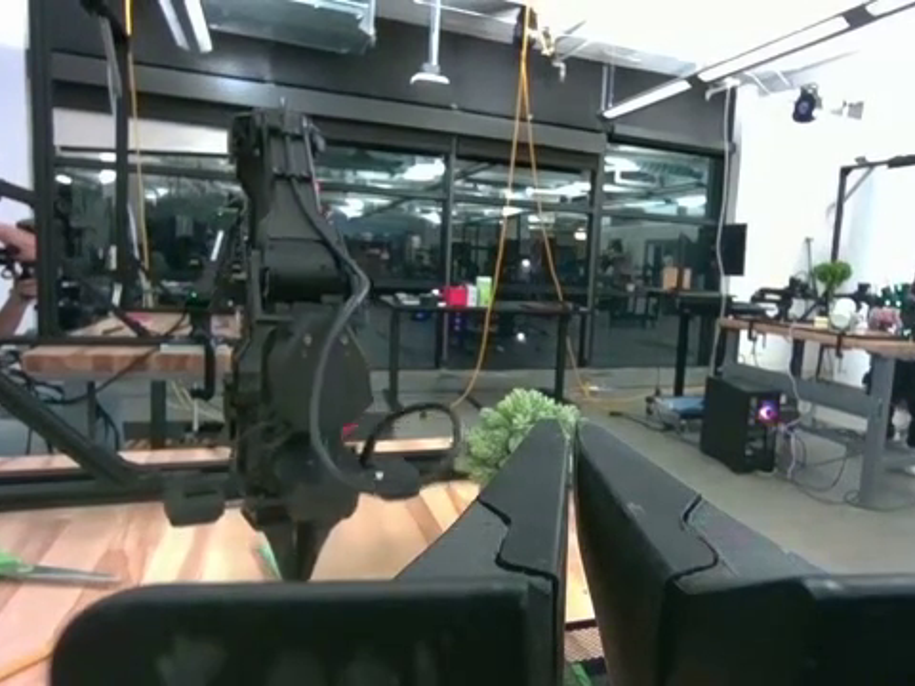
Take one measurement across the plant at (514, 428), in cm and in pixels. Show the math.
True span ≈ 11.5 cm
Opposite edges: (458, 459), (560, 404)
Span in pixels = √((560 - 458)² + (459 - 404)²) = 116 px
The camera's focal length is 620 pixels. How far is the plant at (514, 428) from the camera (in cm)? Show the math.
Depth = focal length × true span / span in pixels = 620 × 11.5 / 116 = 61.5 cm
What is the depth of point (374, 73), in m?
4.728
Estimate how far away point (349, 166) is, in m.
4.785
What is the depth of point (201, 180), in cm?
419.6
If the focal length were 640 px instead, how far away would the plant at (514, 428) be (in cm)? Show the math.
Depth = focal length × true span / span in pixels = 640 × 11.5 / 116 = 63.4 cm
